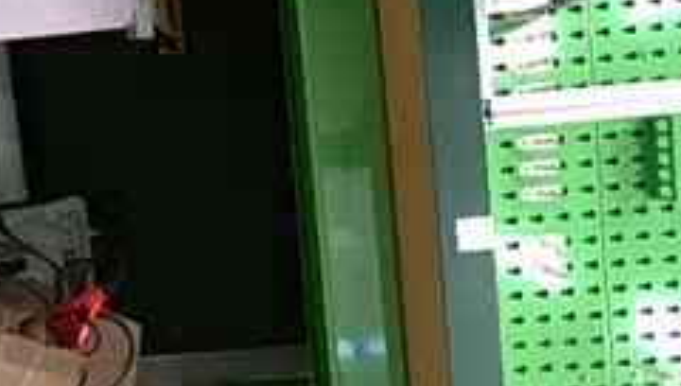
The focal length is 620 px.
Query: the camera and the spot at pixel <580, 384> more than 2.7 m apart?
Result: no
Query: The spot at pixel <225, 24> to the spot at pixel <580, 58>, how far, in metres?
Result: 0.70
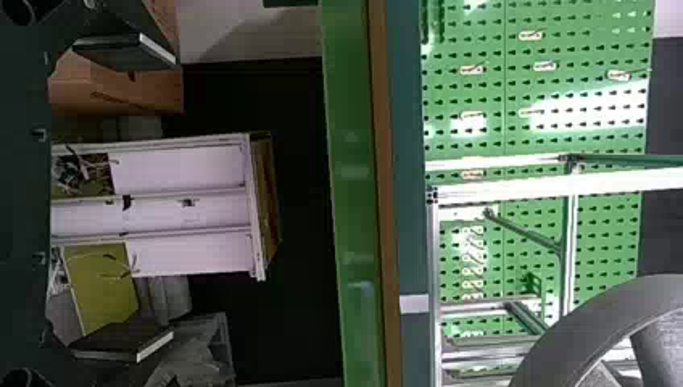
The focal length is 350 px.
Query: the camera and the wheel at pixel <564, 347> more than 0.2 m apart?
Result: yes
Query: The spot at pixel <87, 273> to the spot at pixel <115, 162>, how far, in metres?
Result: 0.35
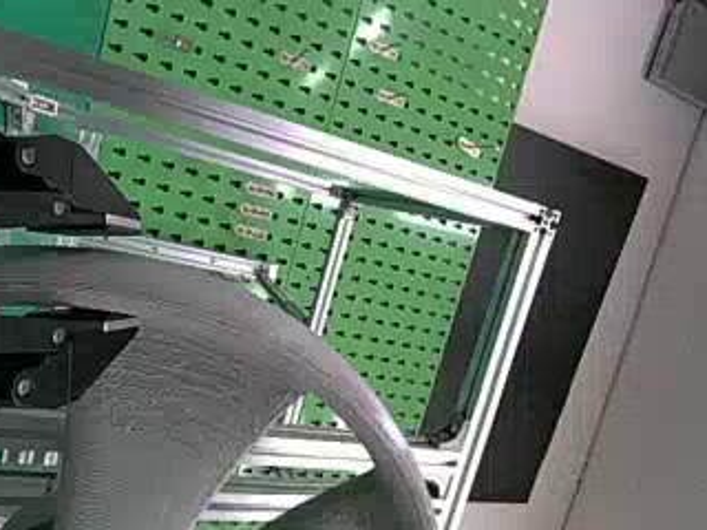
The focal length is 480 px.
Query: the camera and the spot at pixel <230, 246> more than 2 m apart?
Result: no
Query: The spot at pixel <438, 120> to the spot at pixel <319, 451>, how far, in metres?
Result: 1.06
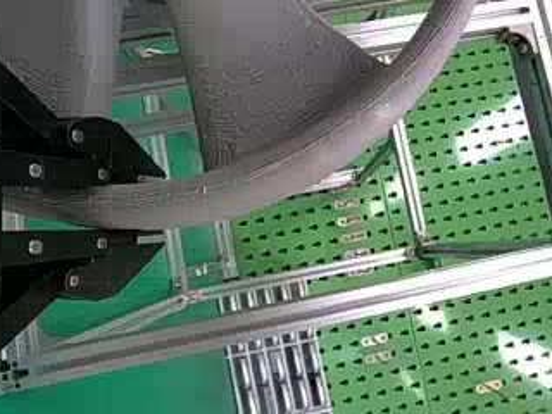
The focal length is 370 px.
Query: the camera and the spot at pixel <442, 161> more than 0.44 m apart?
Result: yes
Query: The spot at pixel <542, 181> to the spot at pixel <516, 123>, how far, in metres?
Result: 0.20
